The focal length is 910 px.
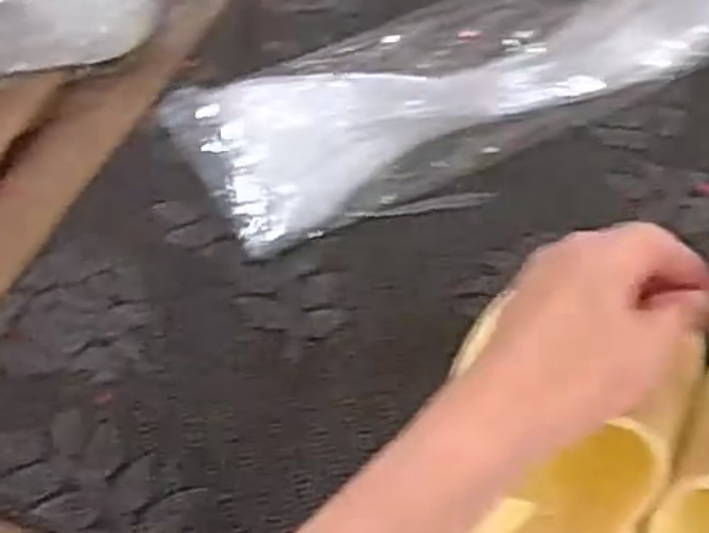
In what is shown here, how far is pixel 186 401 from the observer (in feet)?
1.56

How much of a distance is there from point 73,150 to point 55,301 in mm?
145

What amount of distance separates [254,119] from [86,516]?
0.825ft

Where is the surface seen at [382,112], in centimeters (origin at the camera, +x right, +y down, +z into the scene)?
(1.8, -9.8, 57.3)

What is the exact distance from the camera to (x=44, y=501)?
445 millimetres

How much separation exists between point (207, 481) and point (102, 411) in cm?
7.0

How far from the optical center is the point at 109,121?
2.061 ft

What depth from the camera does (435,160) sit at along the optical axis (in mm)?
565

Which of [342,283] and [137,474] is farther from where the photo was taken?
[342,283]

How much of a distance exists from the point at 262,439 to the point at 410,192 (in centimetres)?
17.9

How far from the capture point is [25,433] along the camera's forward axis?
1.536 feet

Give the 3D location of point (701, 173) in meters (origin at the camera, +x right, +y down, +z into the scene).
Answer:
(0.210, -0.056, 0.547)

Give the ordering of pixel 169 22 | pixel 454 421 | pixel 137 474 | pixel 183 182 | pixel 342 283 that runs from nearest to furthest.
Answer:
pixel 454 421
pixel 137 474
pixel 342 283
pixel 183 182
pixel 169 22

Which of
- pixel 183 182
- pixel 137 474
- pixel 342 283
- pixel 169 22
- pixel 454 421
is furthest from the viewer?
pixel 169 22

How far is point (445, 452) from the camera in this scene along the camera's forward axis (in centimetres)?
32.7

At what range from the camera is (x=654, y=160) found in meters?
0.56

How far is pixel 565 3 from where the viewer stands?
0.64 meters

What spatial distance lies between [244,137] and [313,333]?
0.461 feet

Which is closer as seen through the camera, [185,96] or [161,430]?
[161,430]

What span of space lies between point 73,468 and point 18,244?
17.1 cm

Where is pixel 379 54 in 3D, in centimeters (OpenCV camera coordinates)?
(1.7, -14.4, 61.4)

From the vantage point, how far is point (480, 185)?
1.810 ft
